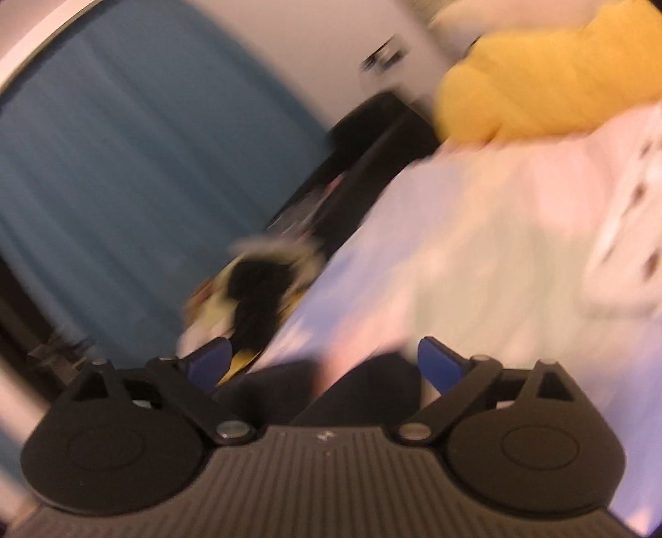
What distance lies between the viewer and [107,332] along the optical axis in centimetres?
118.0

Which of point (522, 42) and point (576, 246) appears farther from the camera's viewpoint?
point (522, 42)

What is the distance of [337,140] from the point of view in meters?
1.472

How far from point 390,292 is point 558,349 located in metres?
0.233

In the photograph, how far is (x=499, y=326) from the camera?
0.820ft

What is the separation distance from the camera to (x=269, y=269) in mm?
1101

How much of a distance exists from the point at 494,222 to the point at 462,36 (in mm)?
582

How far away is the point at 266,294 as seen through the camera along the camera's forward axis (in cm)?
103.8

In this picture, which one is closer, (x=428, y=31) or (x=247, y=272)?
(x=428, y=31)

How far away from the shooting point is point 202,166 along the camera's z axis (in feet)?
4.402

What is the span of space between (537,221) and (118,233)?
1517 mm

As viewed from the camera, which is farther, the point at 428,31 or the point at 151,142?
the point at 151,142

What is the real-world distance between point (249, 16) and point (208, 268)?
4.225 ft

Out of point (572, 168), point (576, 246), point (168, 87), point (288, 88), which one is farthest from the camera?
point (288, 88)

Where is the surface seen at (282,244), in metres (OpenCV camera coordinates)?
(-0.167, -0.091, 1.176)

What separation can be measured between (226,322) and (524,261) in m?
0.928

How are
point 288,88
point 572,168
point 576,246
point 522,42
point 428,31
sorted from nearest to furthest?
point 576,246 < point 572,168 < point 522,42 < point 428,31 < point 288,88

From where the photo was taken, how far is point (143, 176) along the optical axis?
1.226 m

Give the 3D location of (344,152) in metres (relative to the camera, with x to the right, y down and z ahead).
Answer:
(0.094, -0.588, 1.494)

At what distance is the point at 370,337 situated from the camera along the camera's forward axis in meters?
0.368

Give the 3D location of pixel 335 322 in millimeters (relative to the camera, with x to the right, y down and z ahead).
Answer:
(14, 78, 440)

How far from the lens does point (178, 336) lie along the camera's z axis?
135.4 cm

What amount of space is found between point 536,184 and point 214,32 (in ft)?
5.796
